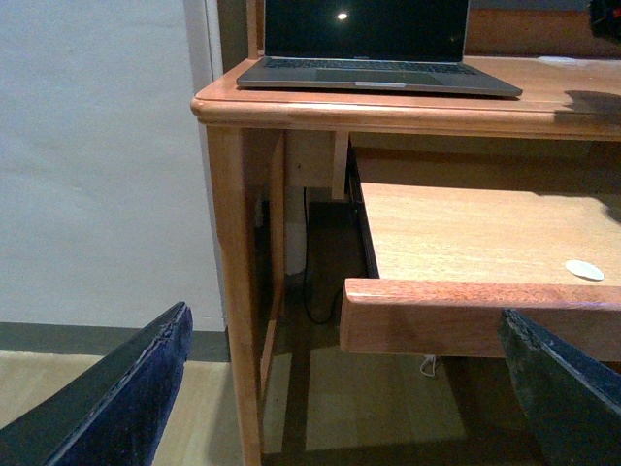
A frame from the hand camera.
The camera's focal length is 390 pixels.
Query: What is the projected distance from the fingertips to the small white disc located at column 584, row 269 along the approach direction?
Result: That'd be 155 millimetres.
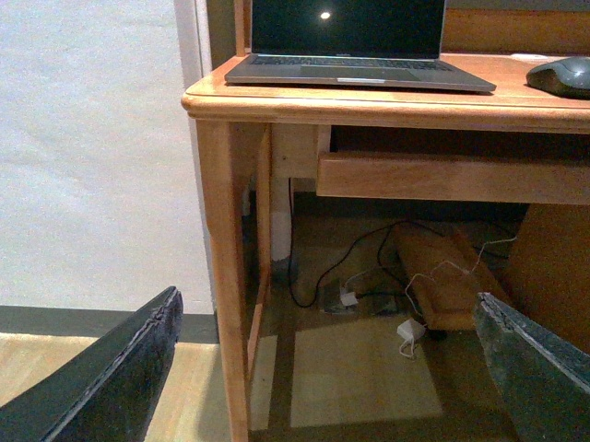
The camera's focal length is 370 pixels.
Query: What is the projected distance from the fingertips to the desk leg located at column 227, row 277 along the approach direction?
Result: That'd be 324 millimetres.
